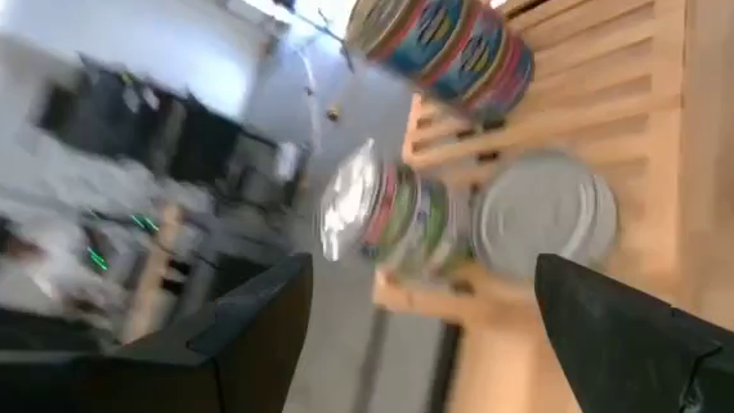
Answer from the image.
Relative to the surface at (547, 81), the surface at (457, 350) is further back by 0.6 ft.
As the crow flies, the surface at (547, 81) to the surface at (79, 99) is 10.7 ft.
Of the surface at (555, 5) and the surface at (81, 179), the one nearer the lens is the surface at (555, 5).
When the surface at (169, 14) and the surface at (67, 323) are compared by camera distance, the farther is the surface at (169, 14).
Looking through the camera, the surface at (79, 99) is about 9.2 ft away.
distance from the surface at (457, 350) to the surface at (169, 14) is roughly 15.4 ft
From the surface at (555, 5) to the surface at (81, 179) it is 11.6 ft.
